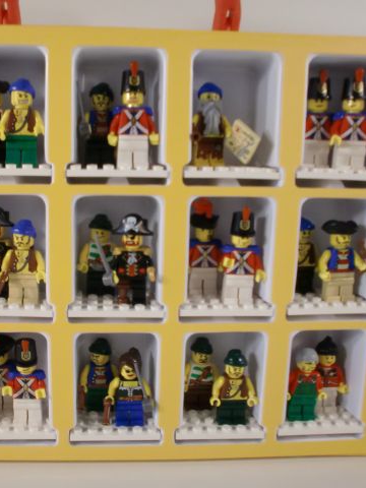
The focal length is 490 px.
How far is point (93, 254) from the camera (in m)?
0.261
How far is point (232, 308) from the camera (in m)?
0.267
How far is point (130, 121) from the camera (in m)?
0.233
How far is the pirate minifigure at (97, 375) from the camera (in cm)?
28.5
